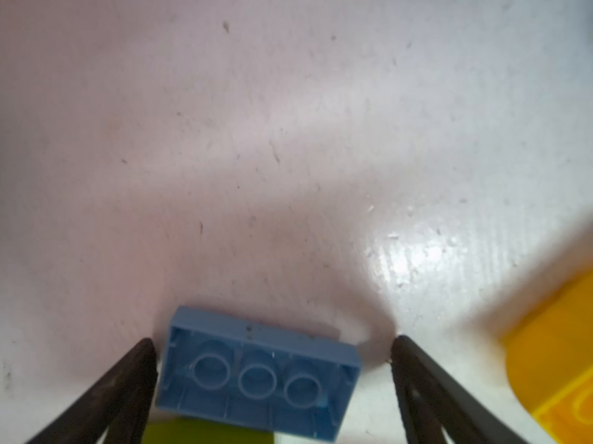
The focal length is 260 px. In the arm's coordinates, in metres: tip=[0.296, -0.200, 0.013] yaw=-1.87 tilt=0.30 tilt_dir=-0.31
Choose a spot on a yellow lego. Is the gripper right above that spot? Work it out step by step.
Yellow lego: at (573, 346)
Where the gripper would land: (268, 358)
Gap right in the image ~ 0.095 m
Gap up in the image ~ 0.012 m
Image right, in the arm's axes = (cos(yaw), sin(yaw)) = (cos(-1.87), sin(-1.87)) = (-0.295, -0.956)
Image up, in the arm's axes = (-sin(yaw), cos(yaw)) = (0.956, -0.295)
Move = gap right * image right + gap up * image up = 0.095 * (-0.295, -0.956) + 0.012 * (0.956, -0.295) = (-0.017, -0.094) m
Goal = tip + move = (0.296, -0.200) + (-0.017, -0.094) = (0.279, -0.294) m
Length of the move = sqrt((-0.017)**2 + (-0.094)**2) = 0.096 m
Lined up (within 0.02 m)? 0.096 >= 0.02, so no
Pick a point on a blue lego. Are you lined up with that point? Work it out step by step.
Blue lego: at (246, 373)
Where the gripper would land: (268, 358)
Gap right in the image ~ -0.008 m
Gap up in the image ~ -0.001 m
Image right, in the arm's axes = (cos(yaw), sin(yaw)) = (cos(-1.87), sin(-1.87)) = (-0.295, -0.956)
Image up, in the arm's axes = (-sin(yaw), cos(yaw)) = (0.956, -0.295)
Move = gap right * image right + gap up * image up = -0.008 * (-0.295, -0.956) + (-0.001) * (0.956, -0.295) = (0.001, 0.008) m
Goal = tip + move = (0.296, -0.200) + (0.001, 0.008) = (0.297, -0.192) m
Length of the move = sqrt(0.001**2 + 0.008**2) = 0.008 m
Lined up (within 0.02 m)? 0.008 < 0.02, so yes
